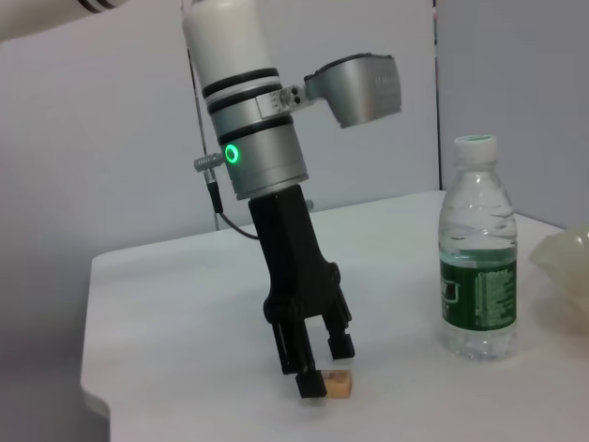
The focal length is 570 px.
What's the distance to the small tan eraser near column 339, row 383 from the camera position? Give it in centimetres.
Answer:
43.3 centimetres
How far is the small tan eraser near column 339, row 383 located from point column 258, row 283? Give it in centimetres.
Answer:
26.3 centimetres
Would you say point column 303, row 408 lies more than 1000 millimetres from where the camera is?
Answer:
Nope
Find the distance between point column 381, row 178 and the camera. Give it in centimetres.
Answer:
98.6 centimetres
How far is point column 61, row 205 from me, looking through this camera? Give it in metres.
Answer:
0.861 metres
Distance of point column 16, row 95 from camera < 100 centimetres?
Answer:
Yep
